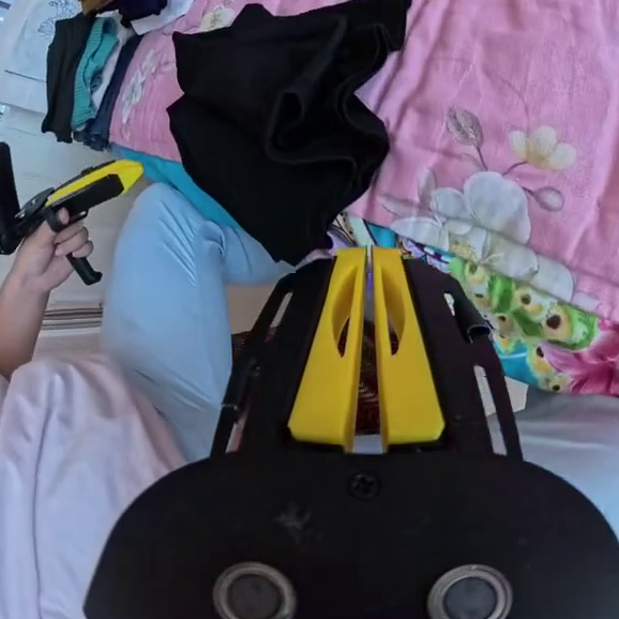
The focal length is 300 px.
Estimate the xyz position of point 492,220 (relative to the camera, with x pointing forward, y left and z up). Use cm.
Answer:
(14.6, -10.6, 4.9)

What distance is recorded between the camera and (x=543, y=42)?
93mm

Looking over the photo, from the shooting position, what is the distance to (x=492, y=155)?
13.3 centimetres

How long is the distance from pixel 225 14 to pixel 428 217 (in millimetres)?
393

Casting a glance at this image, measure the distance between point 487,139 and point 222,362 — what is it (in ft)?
1.140

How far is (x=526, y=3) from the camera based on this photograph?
89mm

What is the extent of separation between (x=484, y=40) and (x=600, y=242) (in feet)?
0.492

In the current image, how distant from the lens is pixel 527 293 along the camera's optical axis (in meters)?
0.151

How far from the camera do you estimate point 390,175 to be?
0.582 feet

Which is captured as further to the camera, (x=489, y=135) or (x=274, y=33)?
(x=274, y=33)

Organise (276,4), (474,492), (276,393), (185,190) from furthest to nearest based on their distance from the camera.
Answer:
(185,190) > (276,4) > (276,393) > (474,492)

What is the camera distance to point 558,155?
0.358 ft

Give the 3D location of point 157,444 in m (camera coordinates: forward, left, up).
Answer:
(0.222, 0.124, -0.113)

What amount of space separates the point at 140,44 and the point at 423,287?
2.543ft

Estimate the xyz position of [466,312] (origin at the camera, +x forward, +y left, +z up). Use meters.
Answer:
(0.081, -0.046, -0.002)

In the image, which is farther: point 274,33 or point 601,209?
point 274,33

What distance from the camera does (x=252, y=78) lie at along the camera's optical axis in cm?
21.0

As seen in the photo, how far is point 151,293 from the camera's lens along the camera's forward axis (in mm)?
345

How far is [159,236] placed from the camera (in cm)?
37.9

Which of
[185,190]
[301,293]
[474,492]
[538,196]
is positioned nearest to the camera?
[474,492]

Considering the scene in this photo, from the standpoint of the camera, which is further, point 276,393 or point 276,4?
point 276,4

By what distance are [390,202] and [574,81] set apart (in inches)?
5.66

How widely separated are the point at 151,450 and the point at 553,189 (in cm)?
32.4
